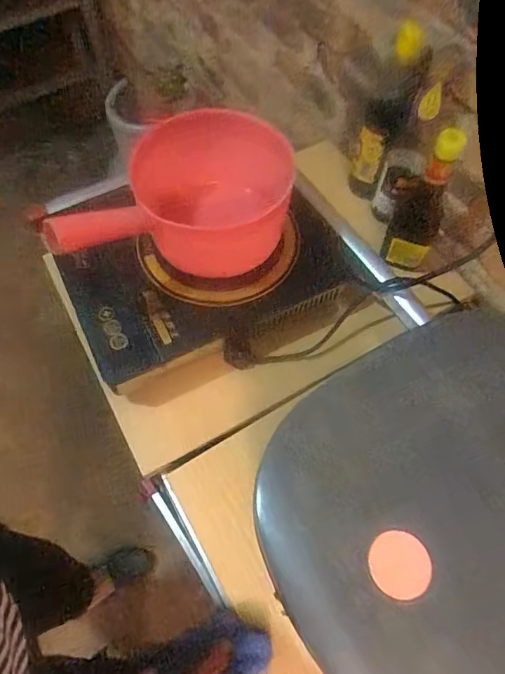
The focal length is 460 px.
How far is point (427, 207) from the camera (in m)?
0.57
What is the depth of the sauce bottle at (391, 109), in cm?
66.3
